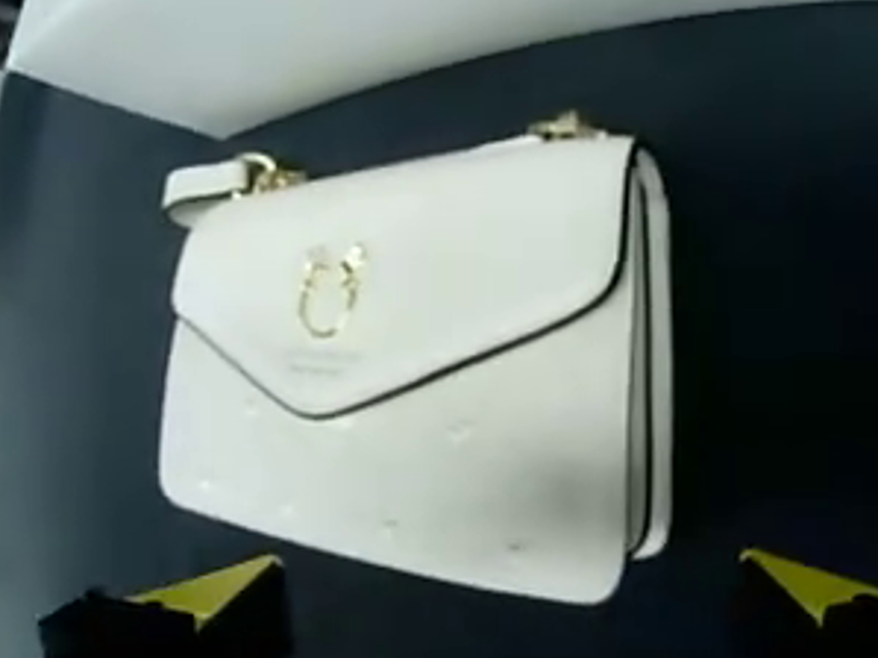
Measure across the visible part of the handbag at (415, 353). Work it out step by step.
Actual size ~ 12.9 cm
Edge pixels: (415, 163), (415, 574)
Apparent size = 574 - 163 = 411 px
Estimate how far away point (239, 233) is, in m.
0.23
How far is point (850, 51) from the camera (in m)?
0.18
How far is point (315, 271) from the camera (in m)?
0.20
